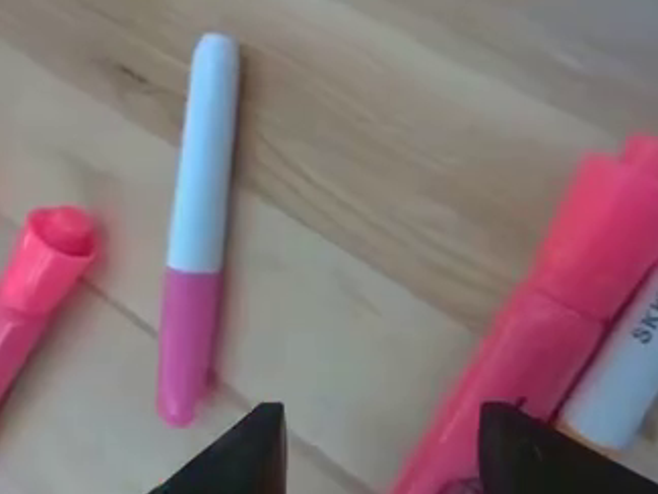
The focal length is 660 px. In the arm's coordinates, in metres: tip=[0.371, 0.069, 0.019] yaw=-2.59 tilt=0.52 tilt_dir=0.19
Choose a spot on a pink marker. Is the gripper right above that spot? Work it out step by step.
Pink marker: pixel (520, 389)
Where the gripper would land: (440, 377)
Error right in the picture: about 0.019 m
Error up in the picture: about 0.005 m
Picture right, in the arm's axes = (cos(yaw), sin(yaw)) = (cos(-2.59), sin(-2.59)) = (-0.852, -0.524)
Picture up, in the arm's axes = (-sin(yaw), cos(yaw)) = (0.524, -0.852)
Move = error right * picture right + error up * picture up = 0.019 * (-0.852, -0.524) + 0.005 * (0.524, -0.852) = (-0.014, -0.014) m
Target = tip + move = (0.371, 0.069) + (-0.014, -0.014) = (0.357, 0.055) m
Distance to move = sqrt((-0.014)^2 + (-0.014)^2) = 0.01980 m
Lined up (within 0.02 m)? 0.01980 < 0.02, so yes
